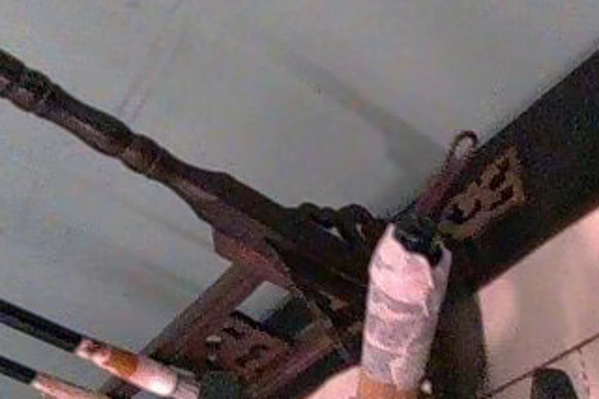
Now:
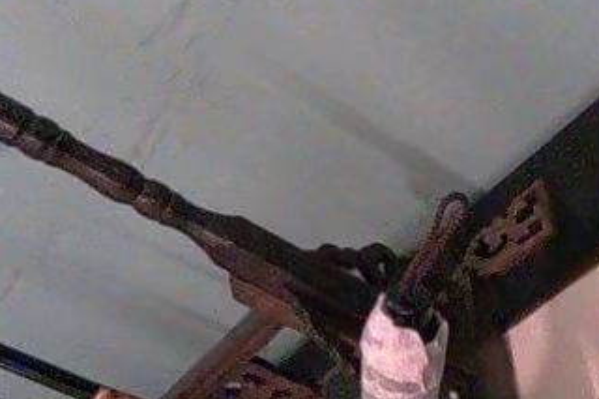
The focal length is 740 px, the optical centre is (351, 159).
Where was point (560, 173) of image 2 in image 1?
[533, 142]
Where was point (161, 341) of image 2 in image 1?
[140, 303]
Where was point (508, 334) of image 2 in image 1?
[477, 294]
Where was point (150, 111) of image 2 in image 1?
[135, 73]
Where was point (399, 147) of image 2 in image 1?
[378, 114]
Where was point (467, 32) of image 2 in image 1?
[447, 3]
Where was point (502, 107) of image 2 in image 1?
[479, 78]
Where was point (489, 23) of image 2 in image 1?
out of view
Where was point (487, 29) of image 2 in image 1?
[467, 0]
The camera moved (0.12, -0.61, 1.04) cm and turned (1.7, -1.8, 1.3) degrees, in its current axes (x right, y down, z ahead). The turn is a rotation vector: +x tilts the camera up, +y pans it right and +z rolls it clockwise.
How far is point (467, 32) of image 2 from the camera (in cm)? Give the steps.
Same point in image 1: (447, 3)
Lens distortion: small
Corrected for the turn = (447, 3) rotated by (-1.7, 1.8, -1.3) degrees = (467, 23)
Disparity in y = 23 - 32 = -9 px, too small to triangulate
Depth ≈ 34.0 cm
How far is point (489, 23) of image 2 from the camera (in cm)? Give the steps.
Same point in image 1: out of view, so can't triangulate
Depth ≈ 33.7 cm
